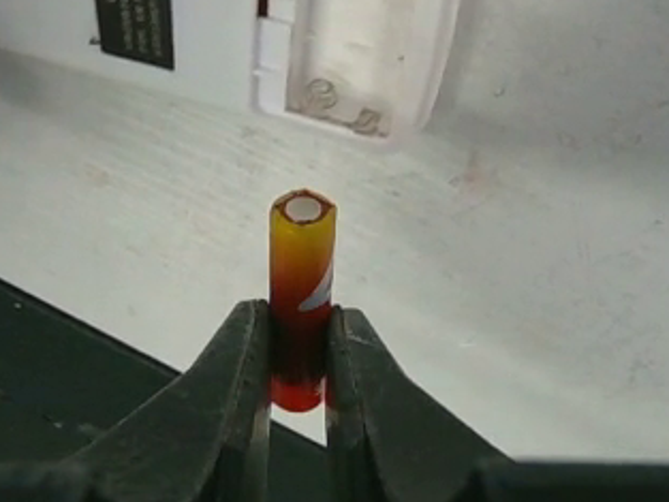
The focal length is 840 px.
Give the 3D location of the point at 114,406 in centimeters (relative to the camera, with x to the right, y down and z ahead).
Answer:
(-7.9, 5.6, 30.3)

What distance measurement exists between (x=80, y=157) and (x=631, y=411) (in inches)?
6.22

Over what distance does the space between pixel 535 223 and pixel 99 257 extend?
0.421 ft

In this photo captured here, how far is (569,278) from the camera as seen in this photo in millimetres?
196

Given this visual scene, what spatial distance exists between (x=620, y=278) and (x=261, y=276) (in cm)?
9.3

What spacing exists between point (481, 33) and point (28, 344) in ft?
0.67

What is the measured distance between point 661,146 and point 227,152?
97 mm

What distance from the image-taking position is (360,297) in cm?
22.3

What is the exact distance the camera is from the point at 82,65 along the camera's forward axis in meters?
0.17

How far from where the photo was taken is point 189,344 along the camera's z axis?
26.3cm

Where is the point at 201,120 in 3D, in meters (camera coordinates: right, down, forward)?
(-0.031, -0.031, 0.198)

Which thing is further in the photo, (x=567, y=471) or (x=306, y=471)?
(x=306, y=471)

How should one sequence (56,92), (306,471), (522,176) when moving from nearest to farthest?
(522,176), (56,92), (306,471)

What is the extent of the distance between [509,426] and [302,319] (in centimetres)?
12.3

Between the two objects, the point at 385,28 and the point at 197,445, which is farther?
the point at 385,28

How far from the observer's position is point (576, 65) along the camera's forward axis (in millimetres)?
159

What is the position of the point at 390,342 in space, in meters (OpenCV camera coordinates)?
(0.015, 0.025, 0.232)

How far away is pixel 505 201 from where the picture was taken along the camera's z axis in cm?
18.6

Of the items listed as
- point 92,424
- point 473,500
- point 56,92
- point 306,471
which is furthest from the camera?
point 92,424

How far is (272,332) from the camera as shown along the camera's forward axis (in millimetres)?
140

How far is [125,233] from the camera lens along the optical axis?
236mm

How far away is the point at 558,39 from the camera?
0.16 meters
